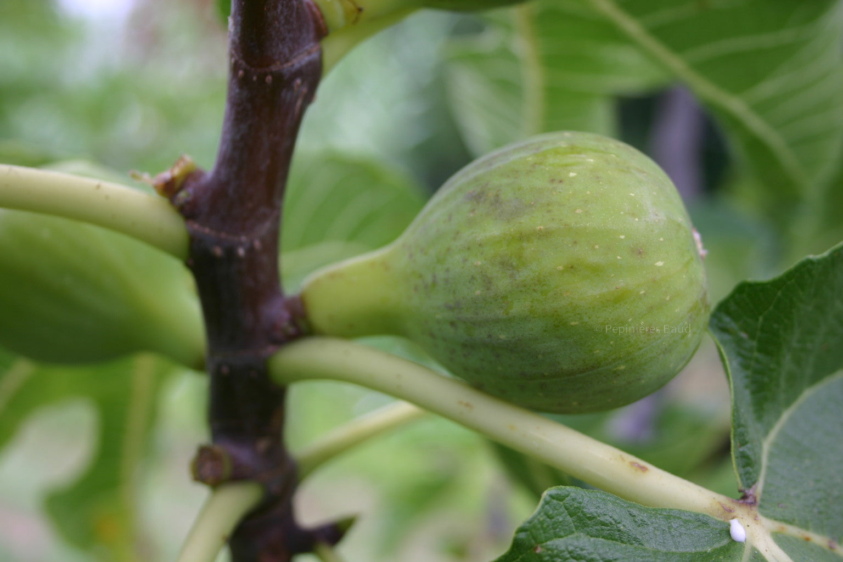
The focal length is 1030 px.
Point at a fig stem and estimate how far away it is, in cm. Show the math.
Pixel: (495, 421)
Opposite edges: (289, 344), (731, 512)
Apparent size = √((731 - 289)² + (512 - 344)²) = 473 px
Real size ≈ 7.5 cm
Distance = focal length × real size / apparent size = 1030 × 7.5 / 473 = 16.3 cm
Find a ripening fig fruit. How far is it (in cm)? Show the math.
Pixel: (538, 277)
Opposite edges: (302, 291), (703, 270)
Apparent size = √((703 - 302)² + (291 - 270)²) = 402 px
Real size ≈ 6.2 cm
Distance = focal length × real size / apparent size = 1030 × 6.2 / 402 = 15.9 cm
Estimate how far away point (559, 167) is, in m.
0.160
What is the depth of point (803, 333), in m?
0.182
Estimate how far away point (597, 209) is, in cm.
15.5
